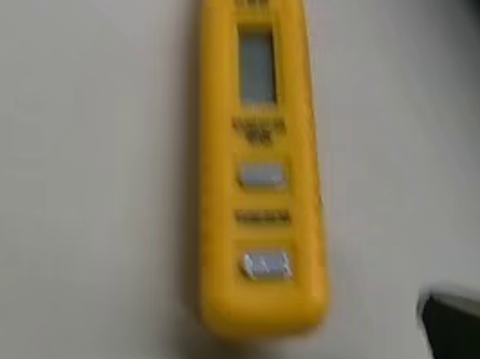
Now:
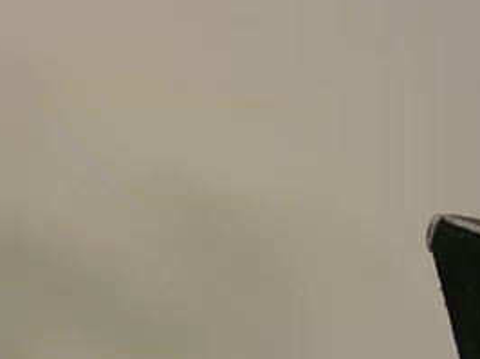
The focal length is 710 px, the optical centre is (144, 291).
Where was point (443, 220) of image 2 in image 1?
on the gripper
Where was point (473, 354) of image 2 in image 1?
on the gripper
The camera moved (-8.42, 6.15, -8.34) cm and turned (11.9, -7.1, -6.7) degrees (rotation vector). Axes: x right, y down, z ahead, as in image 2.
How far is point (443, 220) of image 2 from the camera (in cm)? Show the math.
Same point in image 1: it moves with the camera, so can't triangulate
Depth: about 9.7 cm
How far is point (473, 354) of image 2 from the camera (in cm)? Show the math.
Same point in image 1: it moves with the camera, so can't triangulate
Depth: about 8.7 cm
